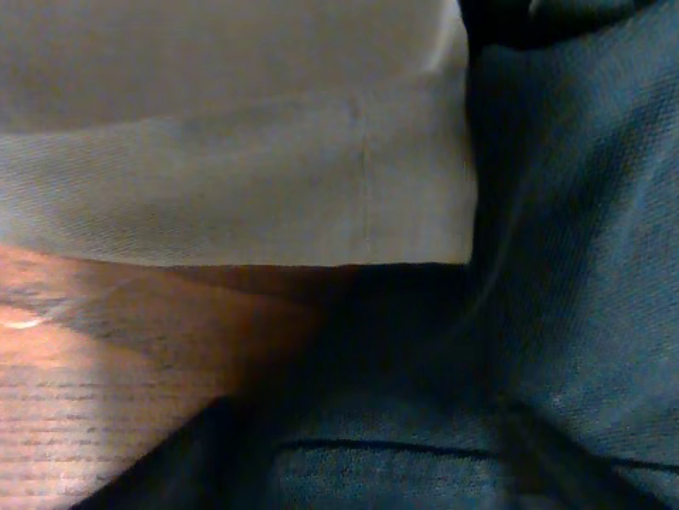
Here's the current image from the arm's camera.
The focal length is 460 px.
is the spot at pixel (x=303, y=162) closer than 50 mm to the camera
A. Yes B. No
B
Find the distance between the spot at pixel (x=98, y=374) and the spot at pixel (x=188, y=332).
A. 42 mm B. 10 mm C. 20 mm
C
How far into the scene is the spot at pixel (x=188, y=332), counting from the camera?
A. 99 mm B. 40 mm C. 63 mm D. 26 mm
A
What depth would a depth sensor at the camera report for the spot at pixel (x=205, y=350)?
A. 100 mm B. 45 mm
A
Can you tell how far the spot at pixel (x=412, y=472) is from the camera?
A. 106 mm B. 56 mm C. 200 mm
A
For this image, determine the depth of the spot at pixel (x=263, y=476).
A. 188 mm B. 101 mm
B
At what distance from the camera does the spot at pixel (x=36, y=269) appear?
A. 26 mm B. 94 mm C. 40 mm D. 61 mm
B
